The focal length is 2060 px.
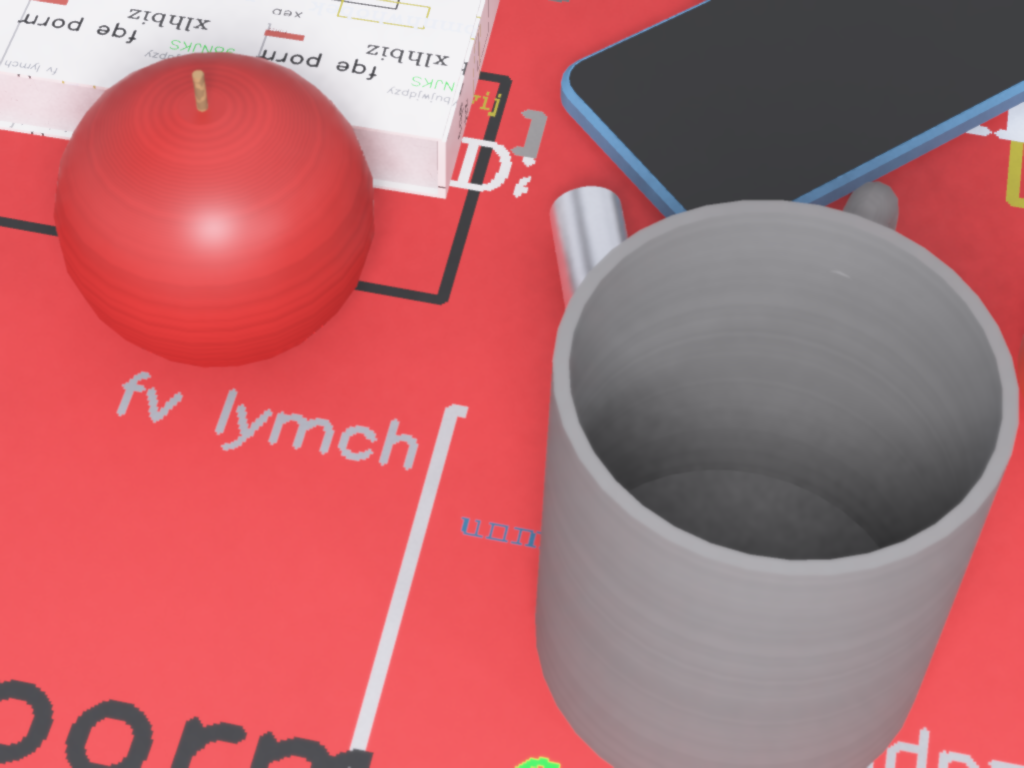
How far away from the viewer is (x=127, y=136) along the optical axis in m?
0.454

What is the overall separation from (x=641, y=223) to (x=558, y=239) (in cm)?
3.0

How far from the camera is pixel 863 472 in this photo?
1.500 feet

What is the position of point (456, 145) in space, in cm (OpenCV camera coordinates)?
(-1.4, -6.2, 53.6)

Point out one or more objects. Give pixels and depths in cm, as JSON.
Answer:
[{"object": "mug", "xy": [770, 449], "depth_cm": 47.0}]

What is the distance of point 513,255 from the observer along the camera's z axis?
521 mm

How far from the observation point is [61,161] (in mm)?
471

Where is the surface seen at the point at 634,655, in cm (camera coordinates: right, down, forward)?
(2.4, 5.2, 39.7)

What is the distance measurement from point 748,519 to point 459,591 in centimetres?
6.8

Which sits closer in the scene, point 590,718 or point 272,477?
point 590,718

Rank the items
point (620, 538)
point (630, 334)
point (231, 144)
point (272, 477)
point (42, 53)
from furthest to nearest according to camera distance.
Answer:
point (42, 53), point (272, 477), point (231, 144), point (630, 334), point (620, 538)

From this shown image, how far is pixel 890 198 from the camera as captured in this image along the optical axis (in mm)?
430

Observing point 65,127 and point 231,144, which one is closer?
point 231,144

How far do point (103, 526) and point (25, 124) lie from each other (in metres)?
0.129

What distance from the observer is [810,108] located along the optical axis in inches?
21.39

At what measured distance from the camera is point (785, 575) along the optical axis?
35.7 centimetres

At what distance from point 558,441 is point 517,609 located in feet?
0.290

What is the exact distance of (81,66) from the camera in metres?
0.526
